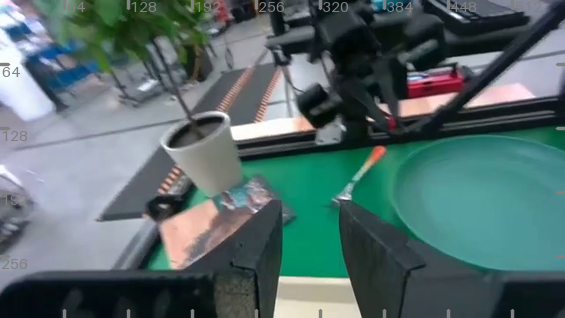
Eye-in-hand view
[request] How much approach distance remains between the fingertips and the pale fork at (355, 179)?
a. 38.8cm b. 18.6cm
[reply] a
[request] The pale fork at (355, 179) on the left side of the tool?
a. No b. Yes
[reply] a
